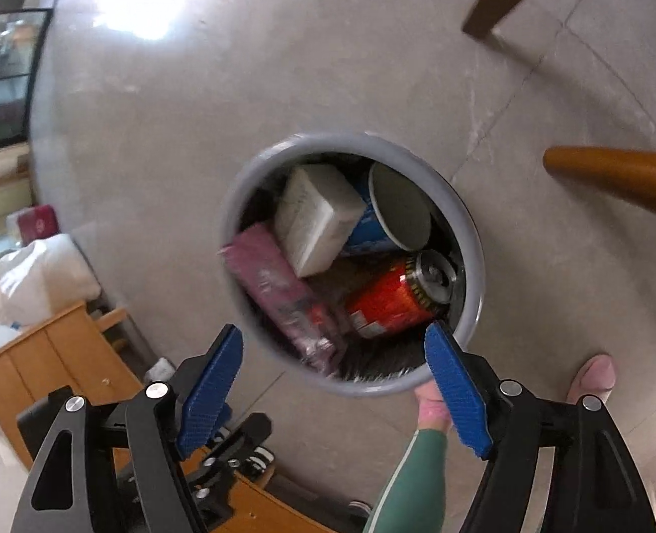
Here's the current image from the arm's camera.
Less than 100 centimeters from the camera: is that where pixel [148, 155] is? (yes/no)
yes
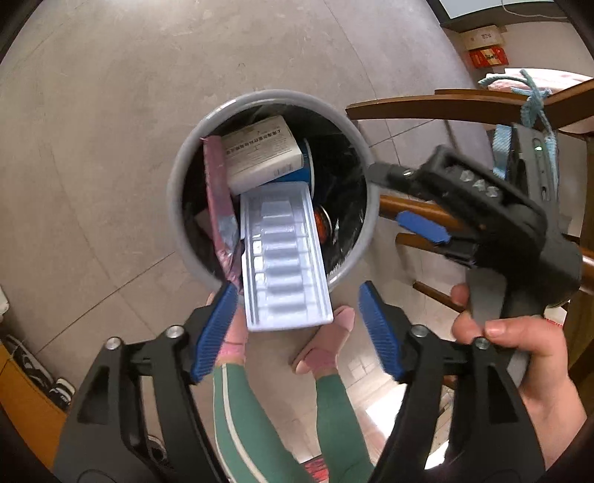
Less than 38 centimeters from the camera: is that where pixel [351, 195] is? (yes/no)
yes
